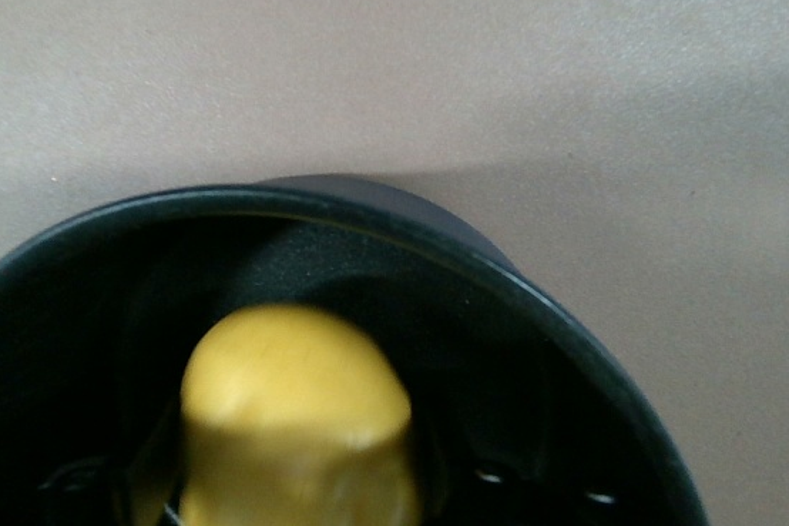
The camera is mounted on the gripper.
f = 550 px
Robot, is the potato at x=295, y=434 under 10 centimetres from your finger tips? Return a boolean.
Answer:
True
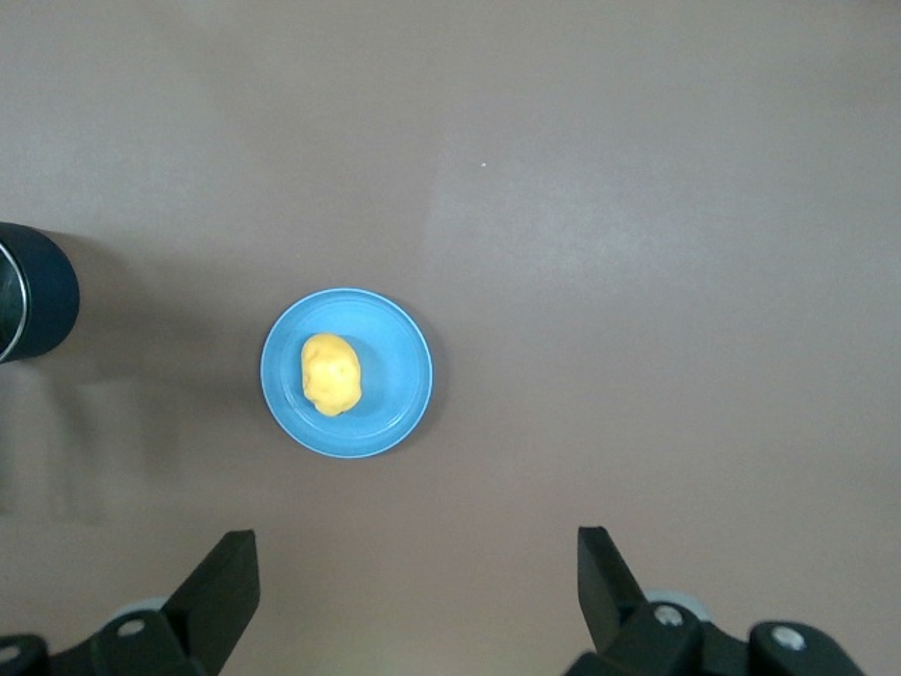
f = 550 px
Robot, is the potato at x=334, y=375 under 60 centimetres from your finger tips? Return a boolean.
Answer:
True
